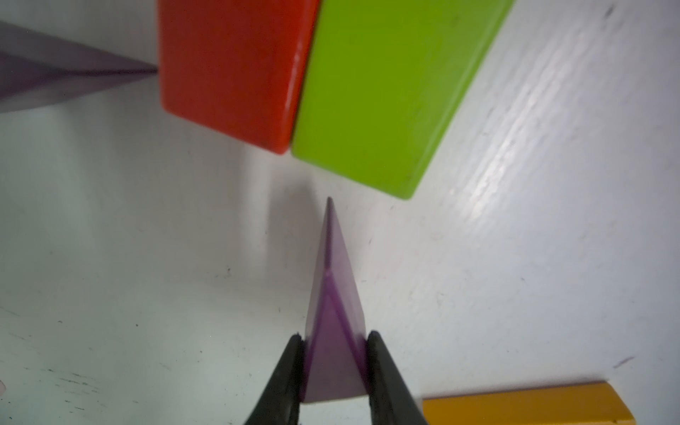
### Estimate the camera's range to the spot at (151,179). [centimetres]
Approximately 9.7 cm.

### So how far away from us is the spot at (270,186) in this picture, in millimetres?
That's 91 mm.

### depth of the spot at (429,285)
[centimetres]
The spot at (429,285) sits about 10.2 cm away.

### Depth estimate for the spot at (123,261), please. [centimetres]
Roughly 12.5 cm.

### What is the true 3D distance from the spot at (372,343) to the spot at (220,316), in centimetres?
roughly 9.5 cm

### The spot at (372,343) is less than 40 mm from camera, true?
No.

